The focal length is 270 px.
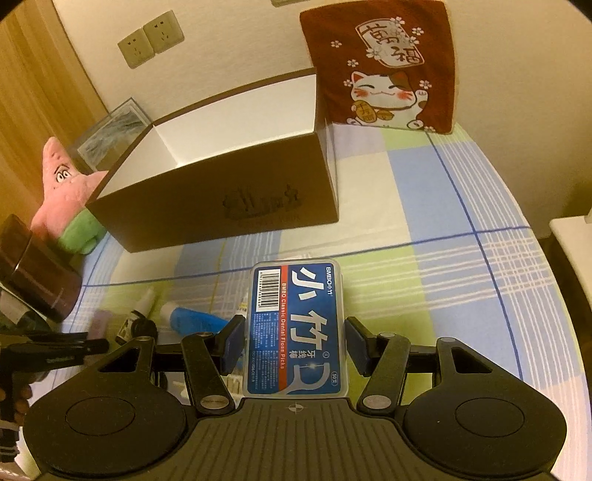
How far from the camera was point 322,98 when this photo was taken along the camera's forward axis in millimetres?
335

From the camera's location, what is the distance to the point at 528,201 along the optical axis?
2.362 feet

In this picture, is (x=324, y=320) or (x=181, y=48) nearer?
(x=324, y=320)

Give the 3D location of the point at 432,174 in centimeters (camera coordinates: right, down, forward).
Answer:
(18.1, -10.6, 32.1)

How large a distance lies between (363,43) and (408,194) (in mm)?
240

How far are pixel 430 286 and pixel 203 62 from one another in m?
0.642

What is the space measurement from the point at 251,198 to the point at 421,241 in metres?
0.189

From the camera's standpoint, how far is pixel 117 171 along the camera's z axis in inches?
14.93

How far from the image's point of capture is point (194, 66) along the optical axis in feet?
1.659

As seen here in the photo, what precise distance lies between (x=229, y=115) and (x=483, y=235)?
445 millimetres

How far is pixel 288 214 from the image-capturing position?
31.0cm

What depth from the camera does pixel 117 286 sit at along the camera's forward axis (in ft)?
1.198

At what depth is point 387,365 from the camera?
7.4 centimetres

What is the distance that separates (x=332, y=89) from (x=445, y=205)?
272mm

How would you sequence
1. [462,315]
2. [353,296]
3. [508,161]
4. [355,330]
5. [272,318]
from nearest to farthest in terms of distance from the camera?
[355,330] → [272,318] → [462,315] → [353,296] → [508,161]

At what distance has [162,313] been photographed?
0.914 ft

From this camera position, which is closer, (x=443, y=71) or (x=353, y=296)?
(x=353, y=296)

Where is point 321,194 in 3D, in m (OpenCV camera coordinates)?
(0.027, -0.064, 0.283)

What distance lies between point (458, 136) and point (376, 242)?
257 mm

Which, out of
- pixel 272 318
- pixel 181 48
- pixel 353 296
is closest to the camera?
pixel 272 318

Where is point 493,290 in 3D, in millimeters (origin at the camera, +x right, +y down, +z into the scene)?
(188, 33, 212)

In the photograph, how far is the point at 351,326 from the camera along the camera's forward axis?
0.379 ft

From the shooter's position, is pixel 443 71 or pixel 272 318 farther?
pixel 443 71
